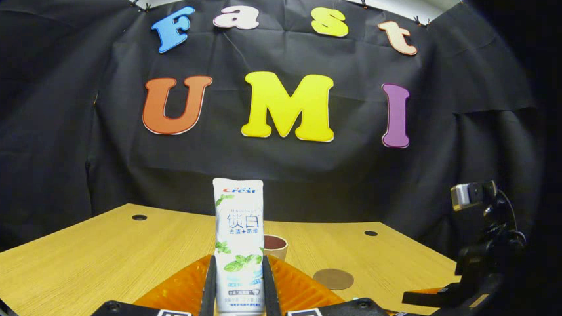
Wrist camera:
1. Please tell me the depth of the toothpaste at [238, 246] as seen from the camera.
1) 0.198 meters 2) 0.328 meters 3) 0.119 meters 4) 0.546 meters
3
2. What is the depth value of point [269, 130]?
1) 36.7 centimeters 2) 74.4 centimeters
2
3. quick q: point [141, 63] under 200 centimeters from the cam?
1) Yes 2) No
1
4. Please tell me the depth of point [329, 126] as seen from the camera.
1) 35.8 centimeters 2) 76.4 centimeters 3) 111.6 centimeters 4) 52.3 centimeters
2
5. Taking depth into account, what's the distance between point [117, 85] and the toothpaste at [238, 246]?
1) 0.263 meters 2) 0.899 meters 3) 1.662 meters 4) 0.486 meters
2
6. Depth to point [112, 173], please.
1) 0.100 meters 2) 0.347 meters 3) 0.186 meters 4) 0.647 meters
4
